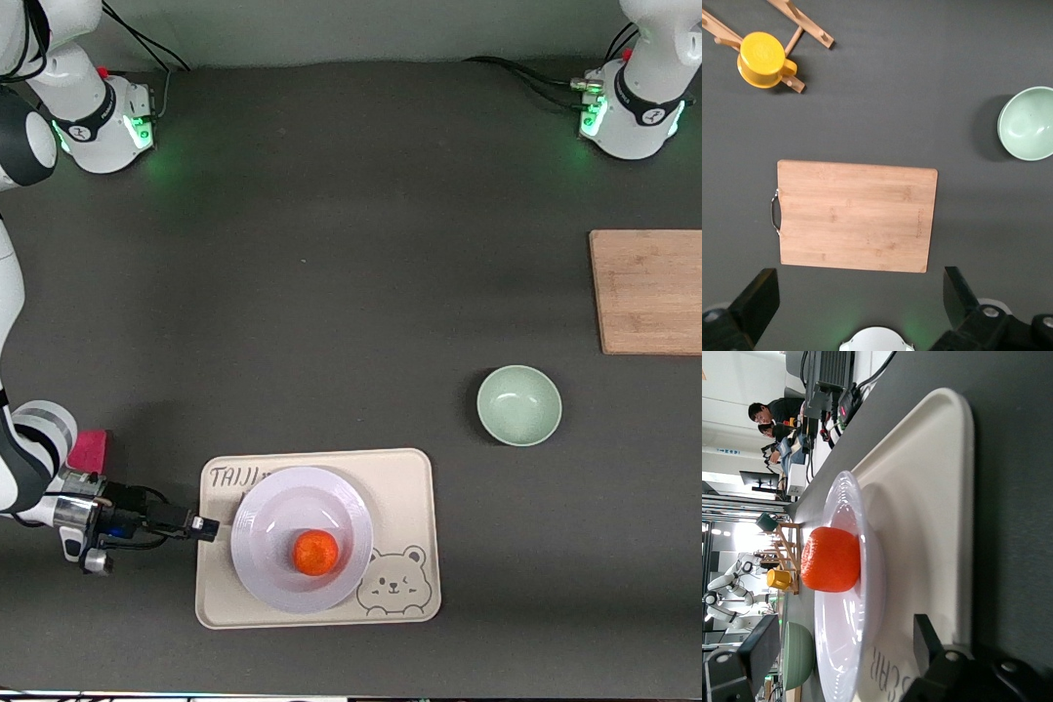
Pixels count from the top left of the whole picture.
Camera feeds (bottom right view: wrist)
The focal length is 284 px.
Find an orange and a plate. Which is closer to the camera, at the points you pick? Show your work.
Orange: at (830, 559), depth ~ 27.2 cm
Plate: at (844, 644), depth ~ 30.3 cm
Depths: 27.2 < 30.3
Closer: orange
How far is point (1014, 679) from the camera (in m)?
0.094
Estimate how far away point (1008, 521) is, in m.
0.118
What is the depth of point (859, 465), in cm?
30.8
